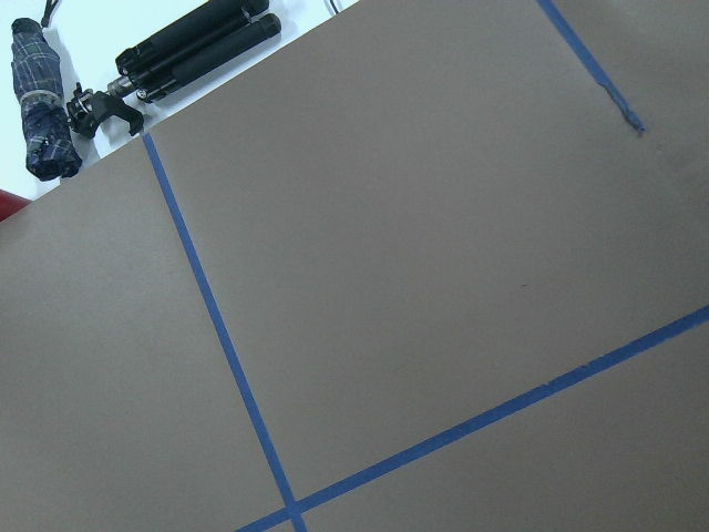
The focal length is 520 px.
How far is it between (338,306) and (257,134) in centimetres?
19.3

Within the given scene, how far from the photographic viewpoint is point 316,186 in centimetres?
48.6

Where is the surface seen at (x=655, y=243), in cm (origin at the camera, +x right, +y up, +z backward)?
(23.6, 2.0, -40.4)

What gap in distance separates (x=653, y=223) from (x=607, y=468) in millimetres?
192

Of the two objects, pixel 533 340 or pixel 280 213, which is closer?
pixel 533 340

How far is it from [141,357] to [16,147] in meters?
0.416

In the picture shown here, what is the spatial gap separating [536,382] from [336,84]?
32.7cm

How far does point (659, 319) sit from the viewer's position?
0.394 metres

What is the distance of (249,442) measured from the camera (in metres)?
0.457

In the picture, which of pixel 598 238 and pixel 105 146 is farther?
pixel 105 146

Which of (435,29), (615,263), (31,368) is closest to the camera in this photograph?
(615,263)

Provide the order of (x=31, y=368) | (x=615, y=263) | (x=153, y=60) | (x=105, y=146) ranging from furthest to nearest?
1. (x=105, y=146)
2. (x=153, y=60)
3. (x=31, y=368)
4. (x=615, y=263)

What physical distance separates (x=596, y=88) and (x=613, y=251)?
142 mm

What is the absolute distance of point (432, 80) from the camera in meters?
0.476

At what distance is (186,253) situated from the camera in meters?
0.507

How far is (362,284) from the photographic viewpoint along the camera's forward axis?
0.457 m

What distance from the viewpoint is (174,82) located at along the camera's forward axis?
0.642 m

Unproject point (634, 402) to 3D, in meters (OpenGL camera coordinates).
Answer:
(0.211, -0.101, -0.388)

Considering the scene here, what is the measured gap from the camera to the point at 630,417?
0.387 metres

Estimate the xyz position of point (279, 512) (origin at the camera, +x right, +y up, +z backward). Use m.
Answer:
(-0.064, -0.208, -0.439)

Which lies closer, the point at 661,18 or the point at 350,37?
the point at 661,18

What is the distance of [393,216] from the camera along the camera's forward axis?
1.515 feet

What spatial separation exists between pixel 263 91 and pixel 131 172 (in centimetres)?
16.3
